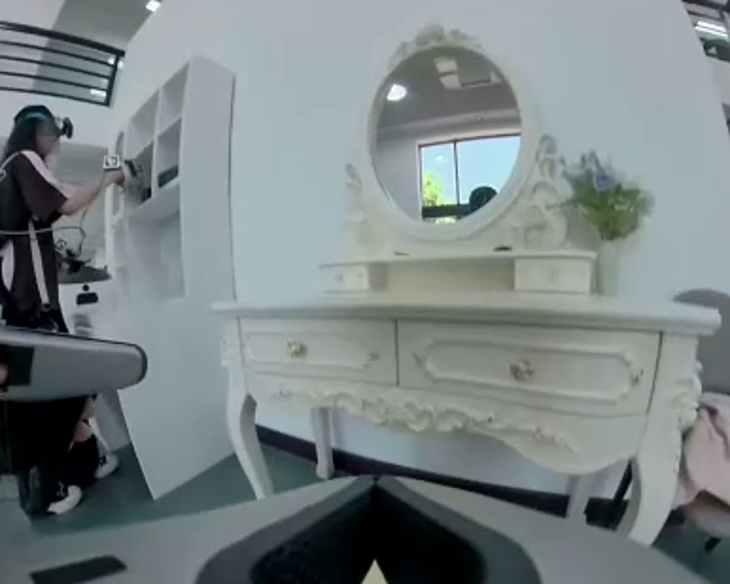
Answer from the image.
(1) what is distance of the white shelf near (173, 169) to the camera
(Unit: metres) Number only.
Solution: 1.192
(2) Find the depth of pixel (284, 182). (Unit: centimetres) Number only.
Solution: 110.1
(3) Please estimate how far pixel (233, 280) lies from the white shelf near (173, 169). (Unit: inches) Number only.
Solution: 24.3
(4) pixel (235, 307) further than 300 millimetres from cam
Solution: yes
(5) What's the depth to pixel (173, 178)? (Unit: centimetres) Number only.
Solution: 118.9
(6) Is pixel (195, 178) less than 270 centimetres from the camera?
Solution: yes
